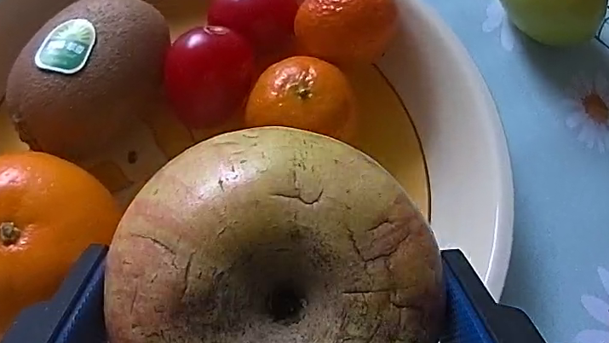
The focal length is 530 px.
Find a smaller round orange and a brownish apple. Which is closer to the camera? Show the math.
Smaller round orange: at (306, 94), depth ≈ 15.6 cm
Brownish apple: at (278, 290), depth ≈ 9.1 cm
Depths: 9.1 < 15.6
Answer: brownish apple
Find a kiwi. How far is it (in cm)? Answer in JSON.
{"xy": [78, 83], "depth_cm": 15.1}
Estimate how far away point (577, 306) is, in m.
0.164
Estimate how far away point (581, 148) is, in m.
0.196
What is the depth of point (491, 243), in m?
0.141
